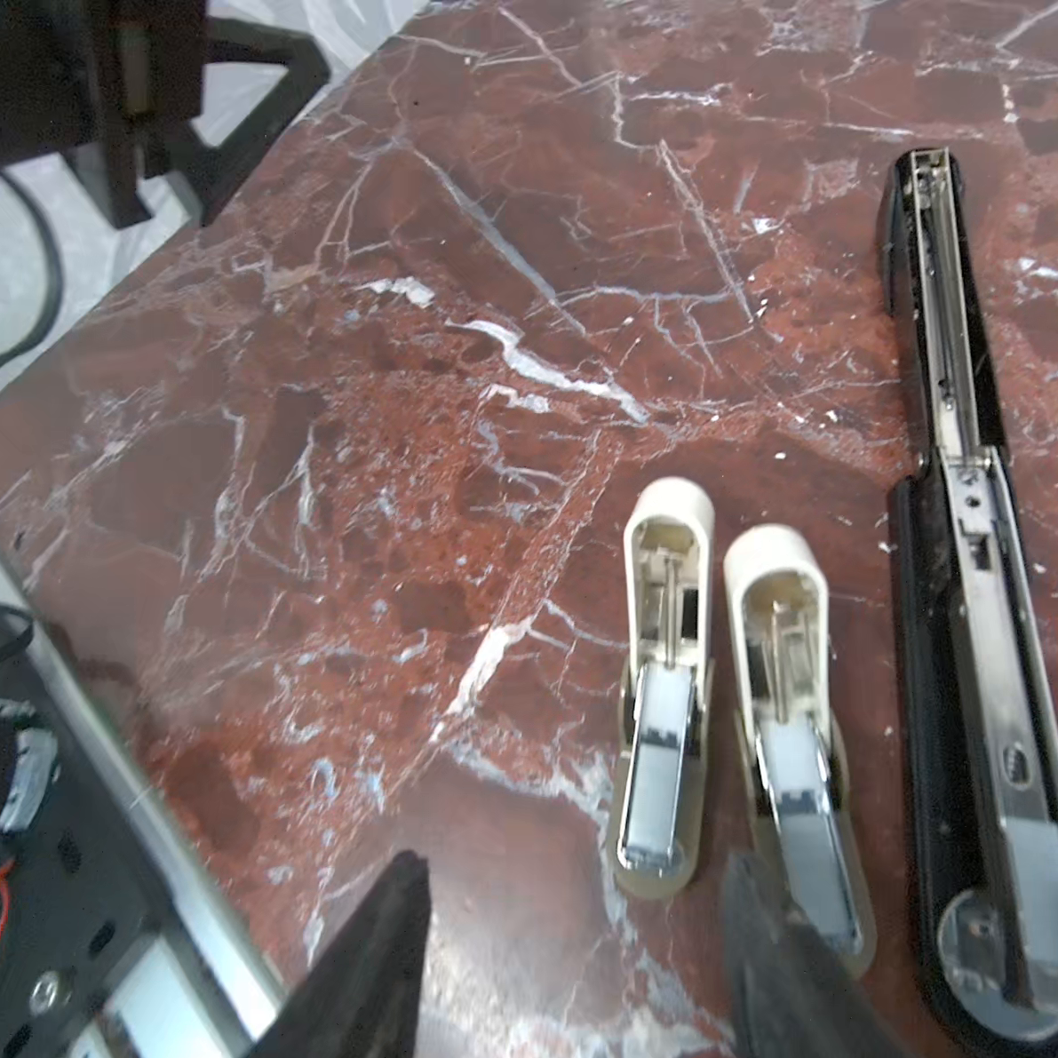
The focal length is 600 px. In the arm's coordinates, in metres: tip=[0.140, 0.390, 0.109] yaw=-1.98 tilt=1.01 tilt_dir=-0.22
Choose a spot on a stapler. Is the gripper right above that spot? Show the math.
Stapler: at (975, 647)
Going straight down, the gripper lands at: (655, 889)
Offset right in the image: about 0.091 m
Offset up in the image: about 0.051 m
Image right, in the arm's axes = (cos(yaw), sin(yaw)) = (cos(-1.98), sin(-1.98)) = (-0.398, -0.917)
Image up, in the arm's axes = (-sin(yaw), cos(yaw)) = (0.917, -0.398)
Move = offset right * image right + offset up * image up = 0.091 * (-0.398, -0.917) + 0.051 * (0.917, -0.398) = (0.011, -0.104) m
New position = tip + move = (0.140, 0.390) + (0.011, -0.104) = (0.151, 0.286) m
Distance to move = sqrt(0.011^2 + (-0.104)^2) = 0.105 m
Lined up (within 0.02 m)? 0.105 >= 0.02, so no
